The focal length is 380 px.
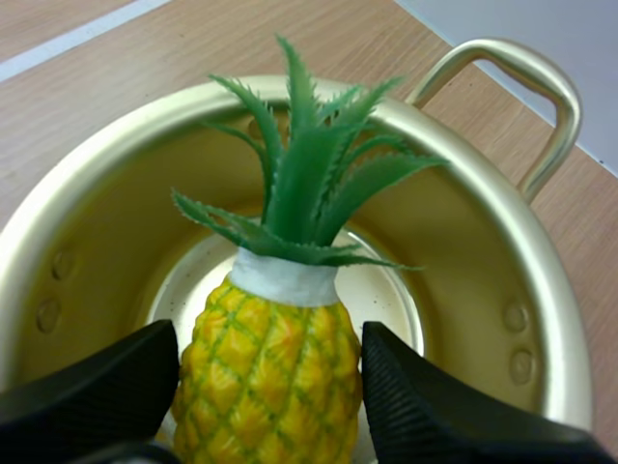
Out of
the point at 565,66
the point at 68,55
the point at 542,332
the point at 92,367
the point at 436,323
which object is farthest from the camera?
the point at 565,66

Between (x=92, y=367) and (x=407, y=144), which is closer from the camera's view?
(x=92, y=367)

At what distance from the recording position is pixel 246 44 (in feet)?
0.745

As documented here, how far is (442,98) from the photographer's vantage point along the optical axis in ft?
0.738

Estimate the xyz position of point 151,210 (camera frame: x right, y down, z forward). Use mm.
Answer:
(-60, -10, 140)

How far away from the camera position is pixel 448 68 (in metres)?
0.126

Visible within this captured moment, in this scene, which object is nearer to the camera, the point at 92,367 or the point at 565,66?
the point at 92,367

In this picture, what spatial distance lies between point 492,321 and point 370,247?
0.214ft

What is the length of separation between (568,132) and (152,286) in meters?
0.165

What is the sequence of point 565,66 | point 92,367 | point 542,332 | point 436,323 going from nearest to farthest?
point 92,367 < point 542,332 < point 436,323 < point 565,66

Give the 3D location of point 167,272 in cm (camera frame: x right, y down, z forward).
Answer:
(-6.4, 1.6, 16.7)

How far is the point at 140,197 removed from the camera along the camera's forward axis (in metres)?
0.131

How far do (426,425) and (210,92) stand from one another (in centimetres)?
11.3

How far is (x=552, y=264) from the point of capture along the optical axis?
0.107 metres

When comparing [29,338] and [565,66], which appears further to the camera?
[565,66]

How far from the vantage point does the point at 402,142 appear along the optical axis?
120mm

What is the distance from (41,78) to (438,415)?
25.0cm

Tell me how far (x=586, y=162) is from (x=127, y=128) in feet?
0.786

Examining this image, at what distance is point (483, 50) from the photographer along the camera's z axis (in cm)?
11.8

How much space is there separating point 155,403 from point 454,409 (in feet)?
0.268

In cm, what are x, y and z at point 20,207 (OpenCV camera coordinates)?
(-8.2, -0.8, 10.5)

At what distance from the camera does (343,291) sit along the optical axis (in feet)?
0.563

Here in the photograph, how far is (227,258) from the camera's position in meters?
0.175
